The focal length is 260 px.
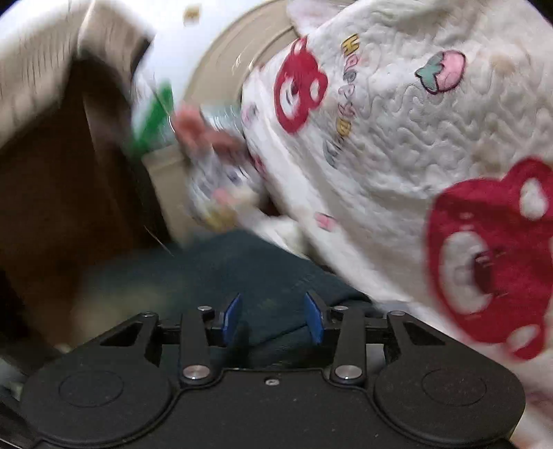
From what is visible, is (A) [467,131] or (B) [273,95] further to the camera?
(B) [273,95]

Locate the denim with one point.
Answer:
[241,269]

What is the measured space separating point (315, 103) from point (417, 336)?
465 millimetres

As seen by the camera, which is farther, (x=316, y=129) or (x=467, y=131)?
(x=316, y=129)

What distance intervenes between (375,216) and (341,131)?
0.153 metres

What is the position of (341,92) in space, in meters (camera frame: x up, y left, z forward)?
(0.242, -0.112, 0.367)

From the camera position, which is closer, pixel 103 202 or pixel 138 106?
pixel 103 202

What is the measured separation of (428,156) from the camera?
0.262 metres

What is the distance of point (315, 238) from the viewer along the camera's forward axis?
1.598 ft

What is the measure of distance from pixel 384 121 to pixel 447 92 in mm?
112

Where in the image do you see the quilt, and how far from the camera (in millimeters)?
[414, 137], 272 millimeters

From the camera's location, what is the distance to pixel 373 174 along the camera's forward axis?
36.3 cm

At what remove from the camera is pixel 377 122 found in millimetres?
320

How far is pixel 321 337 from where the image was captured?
90 mm

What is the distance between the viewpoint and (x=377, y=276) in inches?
15.30

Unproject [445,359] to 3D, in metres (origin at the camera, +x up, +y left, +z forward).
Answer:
(-0.034, -0.048, 0.054)

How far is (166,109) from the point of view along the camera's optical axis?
588 millimetres

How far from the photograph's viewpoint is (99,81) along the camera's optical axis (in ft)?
1.208

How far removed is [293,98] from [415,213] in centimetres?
36.6
